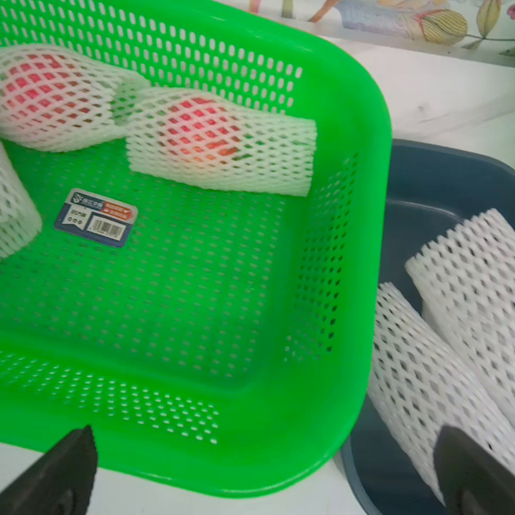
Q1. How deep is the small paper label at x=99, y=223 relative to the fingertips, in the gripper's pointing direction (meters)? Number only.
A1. 0.189

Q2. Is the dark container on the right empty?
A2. No, it has white foam netting in it.

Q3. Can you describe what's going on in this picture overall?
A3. A bright green plastic basket sits on a pale surface, holding a few items wrapped in white foam netting, with reddish objects showing through two of them. Beside it is a dark blue-grey container with more white netting inside. Dark gripper tips show at the bottom corners, and a strip of printed pattern runs along the top.

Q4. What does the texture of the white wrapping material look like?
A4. It is an open mesh with a repeating diamond-like pattern of holes.

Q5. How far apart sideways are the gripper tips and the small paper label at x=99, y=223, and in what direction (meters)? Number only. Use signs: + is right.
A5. -0.128

